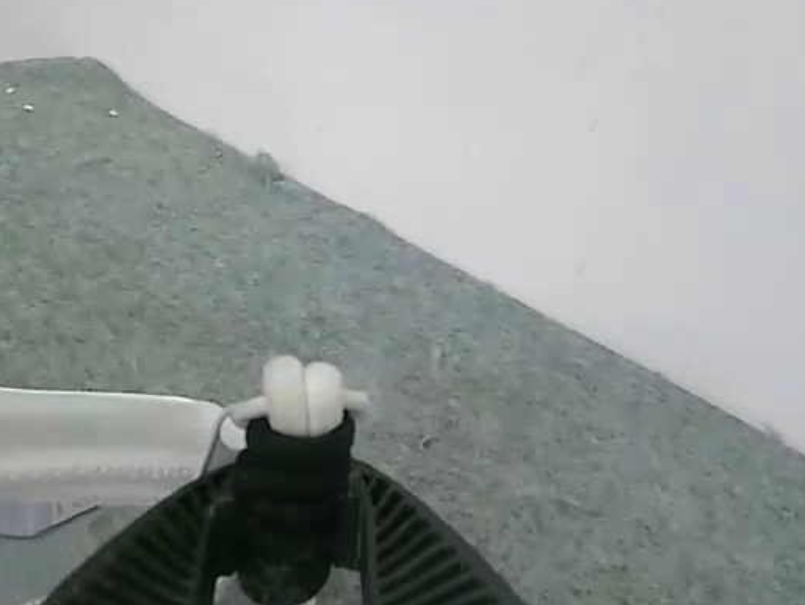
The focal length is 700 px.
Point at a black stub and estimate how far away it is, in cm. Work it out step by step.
Position in the image: (288, 480)
Edges: (235, 511), (343, 511)
Size in pixels = 343 − 235 = 108 px
Actual size ≈ 1.8 cm
Depth = focal length × actual size / size in pixels = 700 × 1.8 / 108 = 11.7 cm
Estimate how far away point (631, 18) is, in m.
0.45
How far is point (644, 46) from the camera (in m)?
0.45
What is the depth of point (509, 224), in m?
0.56
